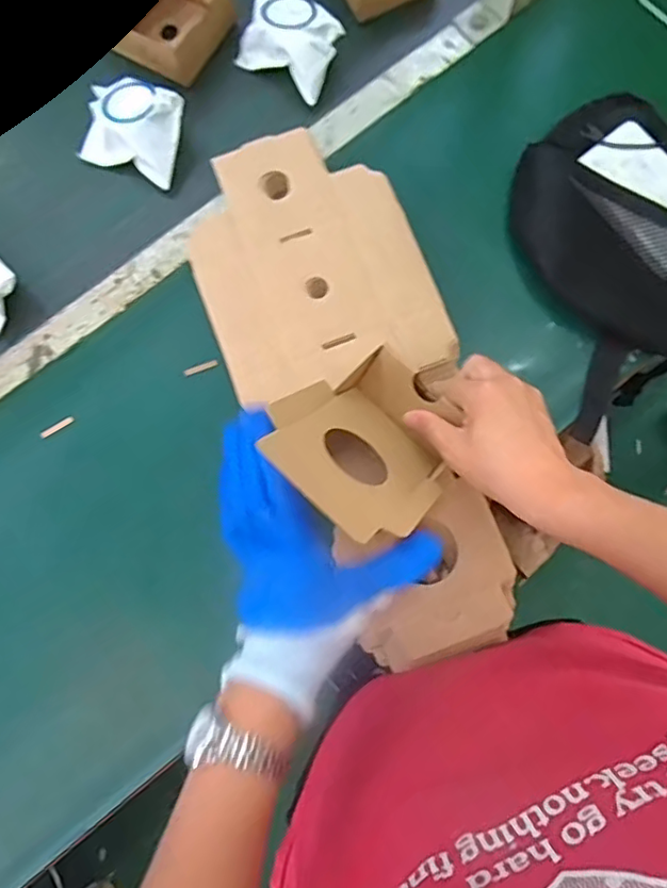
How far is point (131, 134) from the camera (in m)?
0.589
